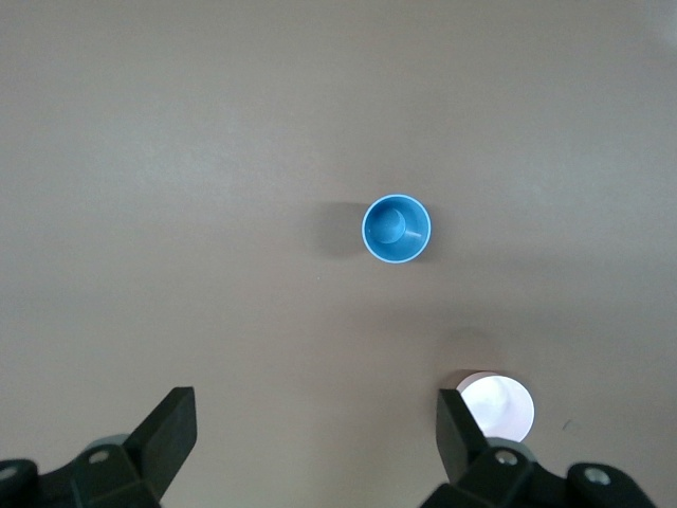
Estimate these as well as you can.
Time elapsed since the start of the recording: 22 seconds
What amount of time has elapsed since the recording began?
22 seconds.
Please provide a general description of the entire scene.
A blue cup, seen from above, stands on a plain greyish-beige surface. A round white object is at the lower right, partly hidden by a dark gripper finger. Two dark gripper fingers with visible fasteners extend into the view from the lower corners.
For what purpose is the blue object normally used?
Holding a drink.
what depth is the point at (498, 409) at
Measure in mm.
631
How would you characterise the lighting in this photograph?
The lighting is fairly soft, with faint shadows and mild reflections on the surface.
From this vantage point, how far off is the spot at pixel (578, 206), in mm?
602
